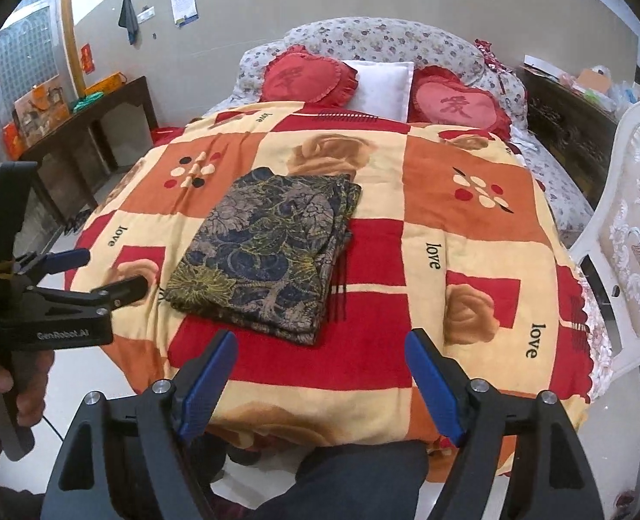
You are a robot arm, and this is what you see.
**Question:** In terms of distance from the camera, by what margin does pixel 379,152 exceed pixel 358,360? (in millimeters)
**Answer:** ~207 millimeters

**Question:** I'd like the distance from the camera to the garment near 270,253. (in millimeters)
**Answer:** ~338 millimeters

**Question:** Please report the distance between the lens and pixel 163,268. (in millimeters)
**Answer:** ~367 millimeters

